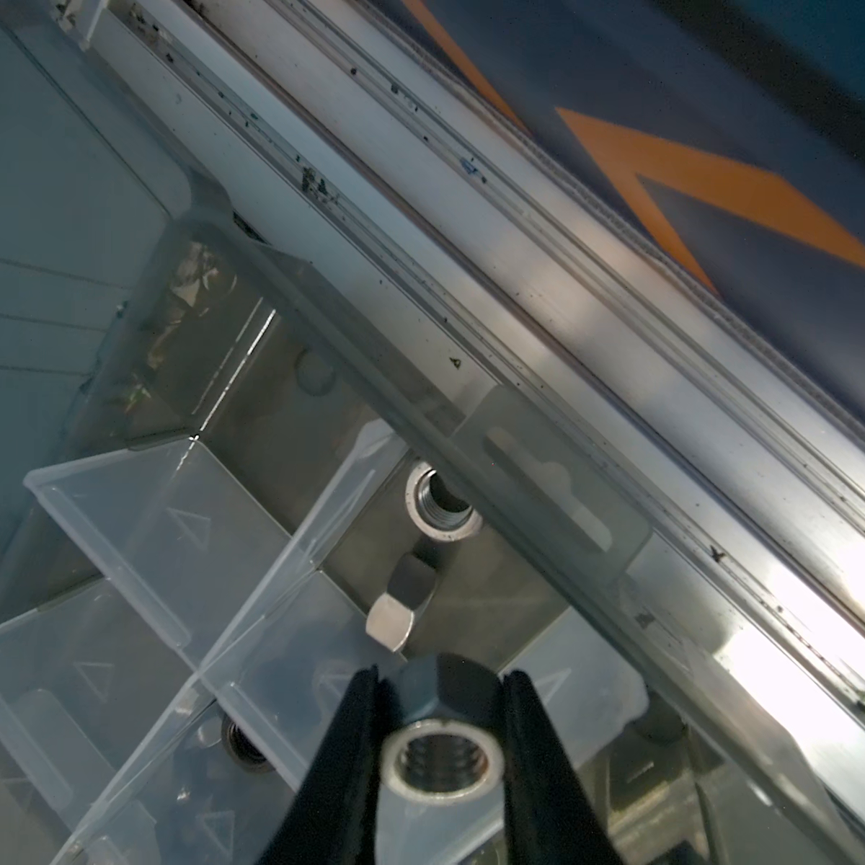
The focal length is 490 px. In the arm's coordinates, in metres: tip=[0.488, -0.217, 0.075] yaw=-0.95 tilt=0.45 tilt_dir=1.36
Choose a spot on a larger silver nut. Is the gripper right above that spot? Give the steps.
Larger silver nut: at (440, 752)
Going straight down, the gripper lands at: (436, 697)
Error right in the picture ≈ 0.002 m
Error up in the picture ≈ -0.005 m
Picture right, in the arm's axes = (cos(yaw), sin(yaw)) = (cos(-0.95), sin(-0.95)) = (0.582, -0.813)
Picture up, in the arm's axes = (-sin(yaw), cos(yaw)) = (0.813, 0.582)
Move = error right * picture right + error up * picture up = 0.002 * (0.582, -0.813) + (-0.005) * (0.813, 0.582) = (-0.003, -0.005) m
Goal = tip + move = (0.488, -0.217) + (-0.003, -0.005) = (0.485, -0.222) m
Length of the move = sqrt((-0.003)^2 + (-0.005)^2) = 0.006 m
Lined up (within 0.02 m)? 0.006 < 0.02, so yes
